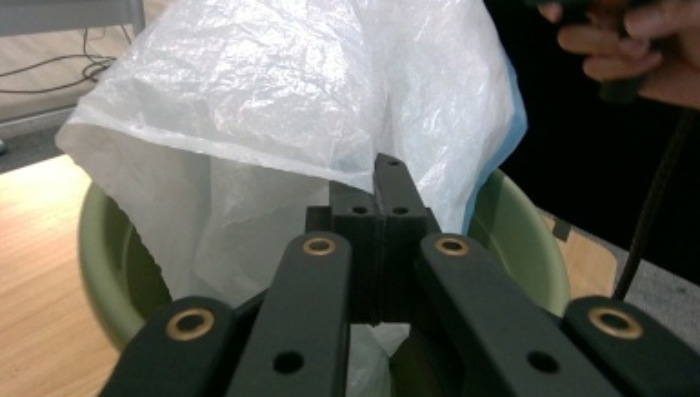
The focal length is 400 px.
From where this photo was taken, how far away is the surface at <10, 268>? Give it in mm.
It's about 338 mm away.

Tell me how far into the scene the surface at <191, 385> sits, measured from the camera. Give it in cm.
Maybe 4.8 cm.

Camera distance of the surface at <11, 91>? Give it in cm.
I'd say 159.9 cm.

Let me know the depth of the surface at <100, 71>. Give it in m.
That's 1.870 m.

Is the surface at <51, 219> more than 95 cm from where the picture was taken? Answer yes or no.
no

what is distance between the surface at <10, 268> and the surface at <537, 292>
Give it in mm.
Roughly 416 mm.

